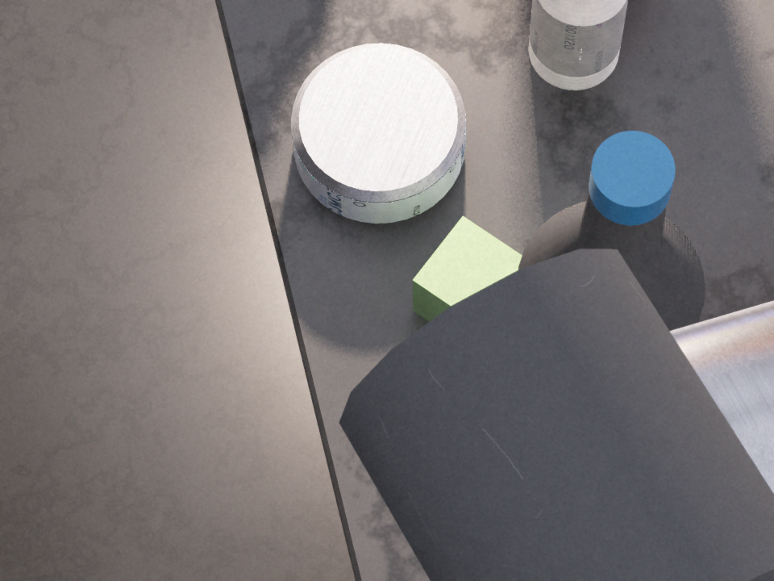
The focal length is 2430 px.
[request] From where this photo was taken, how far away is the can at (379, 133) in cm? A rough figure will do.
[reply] 117 centimeters.
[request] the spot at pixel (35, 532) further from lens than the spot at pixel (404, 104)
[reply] Yep.
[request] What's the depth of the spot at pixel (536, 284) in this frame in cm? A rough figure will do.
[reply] 69 centimeters.
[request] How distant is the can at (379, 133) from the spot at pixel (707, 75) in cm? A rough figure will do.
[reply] 17 centimeters.
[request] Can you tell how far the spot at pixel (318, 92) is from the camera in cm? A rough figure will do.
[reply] 118 centimeters.
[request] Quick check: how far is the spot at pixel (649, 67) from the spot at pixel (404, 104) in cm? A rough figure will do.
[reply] 13 centimeters.
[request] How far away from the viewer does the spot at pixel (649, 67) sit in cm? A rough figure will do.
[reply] 122 centimeters.
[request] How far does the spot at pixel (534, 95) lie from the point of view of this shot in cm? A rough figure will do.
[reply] 122 centimeters.
